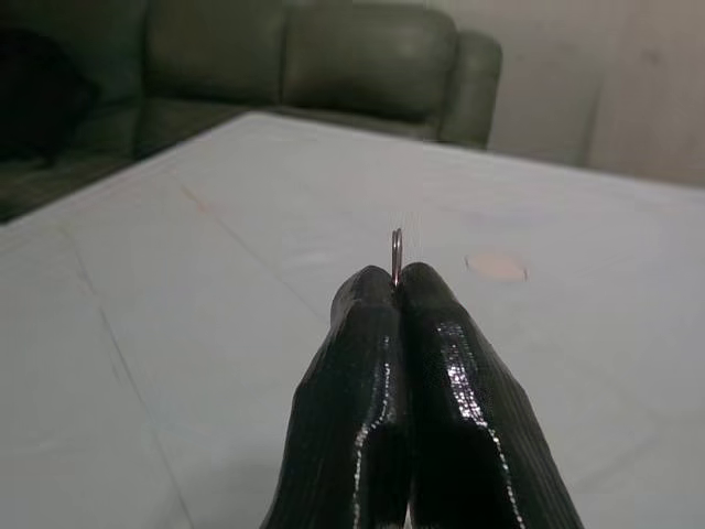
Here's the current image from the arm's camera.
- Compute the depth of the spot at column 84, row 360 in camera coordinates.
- From where the picture was taken, the spot at column 84, row 360 is about 24 centimeters away.
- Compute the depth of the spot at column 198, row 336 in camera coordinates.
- From where the picture was taken, the spot at column 198, row 336 is about 26 centimeters away.
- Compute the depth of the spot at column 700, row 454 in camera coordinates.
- From where the picture was taken, the spot at column 700, row 454 is about 22 centimeters away.
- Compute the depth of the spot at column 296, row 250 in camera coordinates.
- From where the picture was taken, the spot at column 296, row 250 is about 37 centimeters away.
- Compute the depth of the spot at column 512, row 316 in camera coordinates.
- From where the picture was taken, the spot at column 512, row 316 is about 32 centimeters away.
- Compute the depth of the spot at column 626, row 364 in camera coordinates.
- From where the picture was taken, the spot at column 626, row 364 is about 28 centimeters away.
